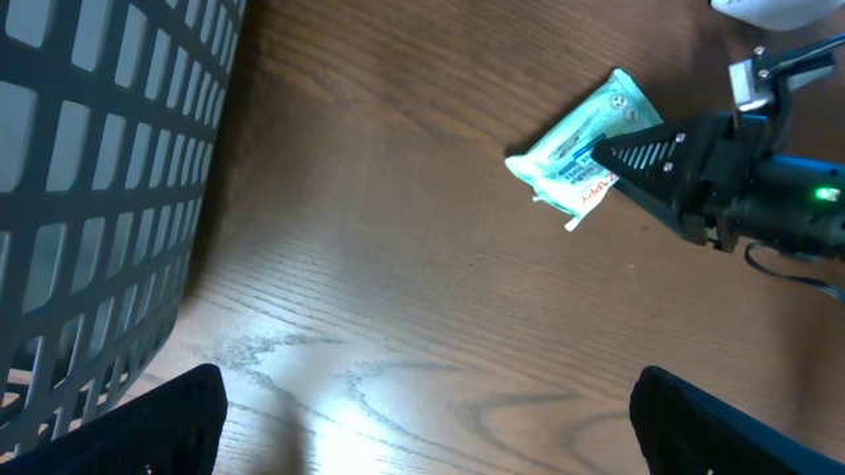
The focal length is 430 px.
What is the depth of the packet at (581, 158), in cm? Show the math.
Real size ≈ 12.2 cm
Endpoints: (535, 198), (648, 102)
Size in the image = sqrt((648 - 535)^2 + (198 - 102)^2) = 148 px
Depth = focal length * real size / size in the image = 430 * 12.2 / 148 = 35.4 cm
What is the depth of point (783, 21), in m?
0.38
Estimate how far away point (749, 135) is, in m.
0.27
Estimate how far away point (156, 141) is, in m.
0.18
